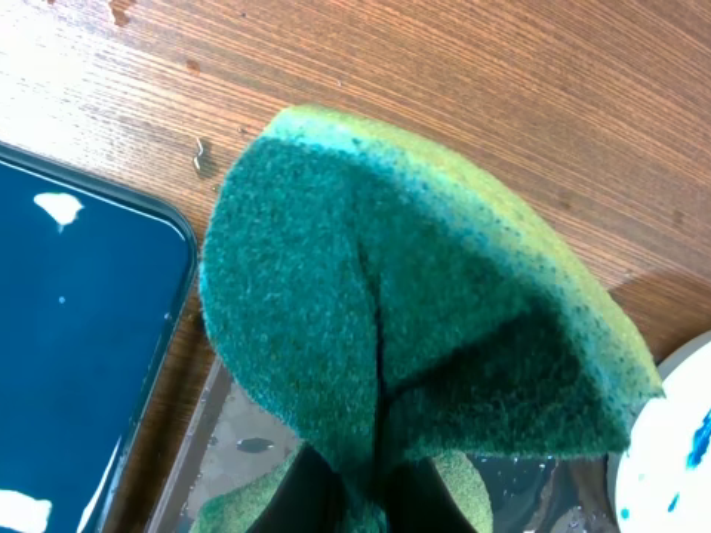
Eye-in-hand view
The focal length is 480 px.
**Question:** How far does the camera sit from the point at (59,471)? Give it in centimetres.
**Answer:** 23.2 centimetres, roughly.

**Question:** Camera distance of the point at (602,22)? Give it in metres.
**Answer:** Approximately 0.279 metres.

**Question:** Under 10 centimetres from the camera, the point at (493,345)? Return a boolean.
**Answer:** true

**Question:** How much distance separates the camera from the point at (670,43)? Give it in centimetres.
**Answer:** Estimated at 29.0 centimetres.

